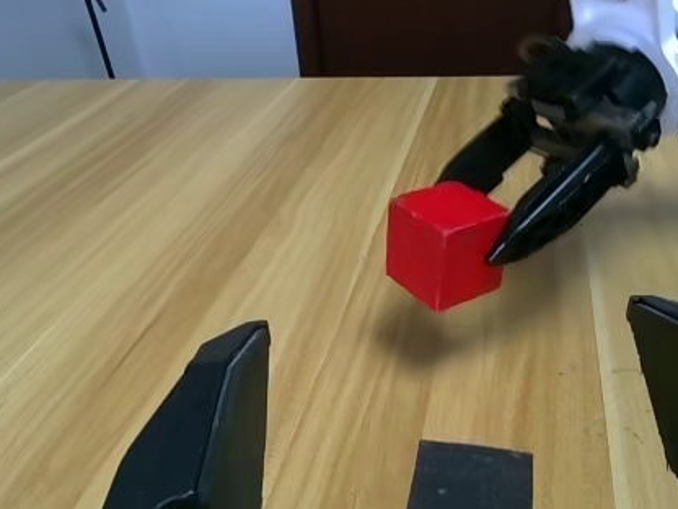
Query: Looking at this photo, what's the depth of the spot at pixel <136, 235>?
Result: approx. 46.8 cm
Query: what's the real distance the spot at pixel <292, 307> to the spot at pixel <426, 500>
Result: approx. 15.5 cm
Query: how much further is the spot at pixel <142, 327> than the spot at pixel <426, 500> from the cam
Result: approx. 12.0 cm
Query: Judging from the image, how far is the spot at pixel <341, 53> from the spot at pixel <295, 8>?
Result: approx. 18.2 cm
